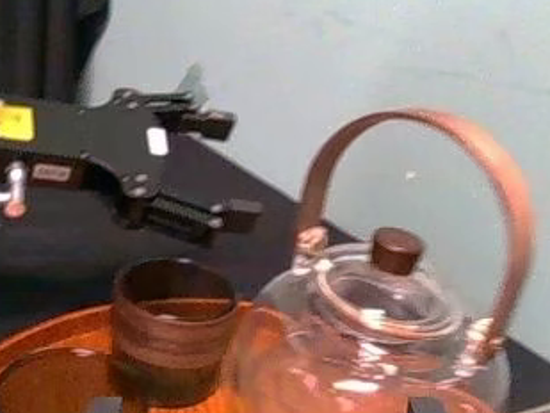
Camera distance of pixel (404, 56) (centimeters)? 61.5
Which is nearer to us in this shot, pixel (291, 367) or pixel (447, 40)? pixel (291, 367)
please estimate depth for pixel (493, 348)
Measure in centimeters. 32.8
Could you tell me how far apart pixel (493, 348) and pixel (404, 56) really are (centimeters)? 34.7
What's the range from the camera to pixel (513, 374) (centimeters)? 49.2
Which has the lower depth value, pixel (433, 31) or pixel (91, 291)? pixel (91, 291)
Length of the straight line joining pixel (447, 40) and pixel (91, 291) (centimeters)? 34.5
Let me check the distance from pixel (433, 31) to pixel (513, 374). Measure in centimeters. 28.1
